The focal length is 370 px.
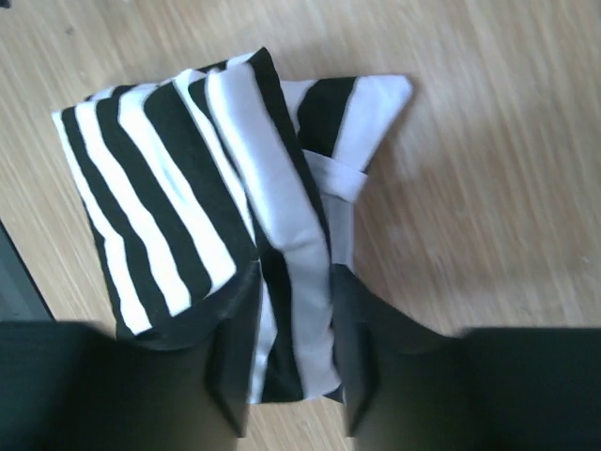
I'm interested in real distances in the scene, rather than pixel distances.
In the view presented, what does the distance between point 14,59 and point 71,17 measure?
76 mm

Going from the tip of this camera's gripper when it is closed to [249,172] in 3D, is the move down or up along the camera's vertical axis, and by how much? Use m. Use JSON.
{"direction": "up", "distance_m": 0.036}

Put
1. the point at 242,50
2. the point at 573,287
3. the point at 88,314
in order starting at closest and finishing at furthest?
the point at 573,287 < the point at 242,50 < the point at 88,314

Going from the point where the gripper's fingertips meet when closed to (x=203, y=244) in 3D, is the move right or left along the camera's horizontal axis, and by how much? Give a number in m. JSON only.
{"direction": "left", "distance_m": 0.045}

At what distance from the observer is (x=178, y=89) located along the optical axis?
138 mm

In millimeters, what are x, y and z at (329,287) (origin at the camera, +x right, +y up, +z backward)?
(10, -24, -141)

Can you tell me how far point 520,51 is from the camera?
5.04 inches

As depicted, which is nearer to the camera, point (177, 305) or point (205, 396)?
point (205, 396)

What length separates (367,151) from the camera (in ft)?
0.466

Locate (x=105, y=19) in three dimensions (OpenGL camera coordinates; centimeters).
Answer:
(-11.3, 11.8, -20.9)

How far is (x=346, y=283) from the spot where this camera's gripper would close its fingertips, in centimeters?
3.7

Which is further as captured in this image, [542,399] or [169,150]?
[169,150]

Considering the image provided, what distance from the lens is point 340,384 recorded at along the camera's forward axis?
0.171m

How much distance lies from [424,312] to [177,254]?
128 millimetres

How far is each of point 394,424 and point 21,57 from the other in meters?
0.324

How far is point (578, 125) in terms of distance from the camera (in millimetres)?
127

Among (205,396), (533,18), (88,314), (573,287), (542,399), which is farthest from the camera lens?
(88,314)

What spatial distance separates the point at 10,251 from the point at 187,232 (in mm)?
291

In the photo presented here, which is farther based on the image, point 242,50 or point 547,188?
point 242,50

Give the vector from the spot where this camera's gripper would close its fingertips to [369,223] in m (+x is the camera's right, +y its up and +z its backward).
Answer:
(0.035, 0.019, -0.027)

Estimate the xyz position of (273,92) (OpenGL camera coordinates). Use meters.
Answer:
(-0.010, 0.045, -0.126)

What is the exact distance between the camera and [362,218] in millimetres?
177

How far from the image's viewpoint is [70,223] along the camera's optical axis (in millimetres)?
295

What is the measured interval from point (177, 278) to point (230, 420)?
11.9 centimetres

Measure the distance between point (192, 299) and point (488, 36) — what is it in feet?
0.587

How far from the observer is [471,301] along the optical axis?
16.5 centimetres

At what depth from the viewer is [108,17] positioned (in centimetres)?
20.8
